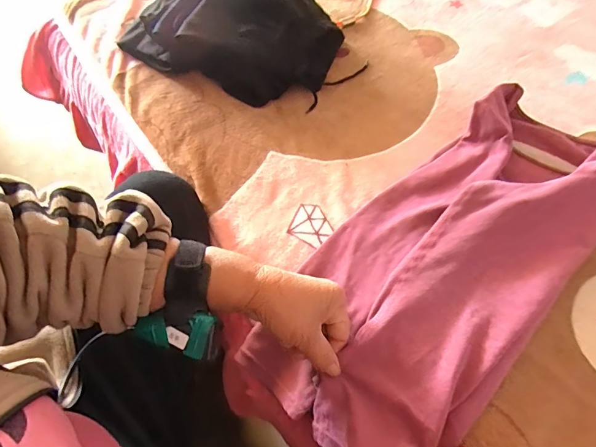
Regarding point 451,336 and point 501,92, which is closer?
point 451,336

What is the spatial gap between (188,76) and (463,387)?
1.971 ft

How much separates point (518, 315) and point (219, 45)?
56.3 cm

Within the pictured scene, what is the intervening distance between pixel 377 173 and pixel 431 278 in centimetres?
18.6

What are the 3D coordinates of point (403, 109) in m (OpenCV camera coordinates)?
(0.167, -0.182, 0.632)

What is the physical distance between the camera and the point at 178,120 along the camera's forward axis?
613 millimetres

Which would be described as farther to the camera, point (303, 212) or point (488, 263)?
point (303, 212)

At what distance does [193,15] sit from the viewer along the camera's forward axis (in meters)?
0.623

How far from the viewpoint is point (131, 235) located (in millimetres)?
302

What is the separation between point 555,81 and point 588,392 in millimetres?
537

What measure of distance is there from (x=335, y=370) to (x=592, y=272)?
0.310 metres

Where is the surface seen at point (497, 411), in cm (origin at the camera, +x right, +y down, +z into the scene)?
(17.5, 16.5, 36.0)

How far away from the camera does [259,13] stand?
0.650 meters

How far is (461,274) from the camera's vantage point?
1.339 feet

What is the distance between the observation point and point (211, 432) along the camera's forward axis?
715 millimetres

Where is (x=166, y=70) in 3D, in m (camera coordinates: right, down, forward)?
(-0.225, -0.261, 0.673)

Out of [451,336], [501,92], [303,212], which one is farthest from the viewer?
[501,92]

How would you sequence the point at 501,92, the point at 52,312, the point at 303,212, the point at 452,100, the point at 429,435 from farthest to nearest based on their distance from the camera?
1. the point at 452,100
2. the point at 501,92
3. the point at 303,212
4. the point at 429,435
5. the point at 52,312

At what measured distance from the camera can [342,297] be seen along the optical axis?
0.371 m

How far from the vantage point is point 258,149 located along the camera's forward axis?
57.2 cm

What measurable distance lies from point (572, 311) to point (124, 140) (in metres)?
0.658

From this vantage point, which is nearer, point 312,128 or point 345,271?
point 345,271

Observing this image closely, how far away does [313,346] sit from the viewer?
0.357 m
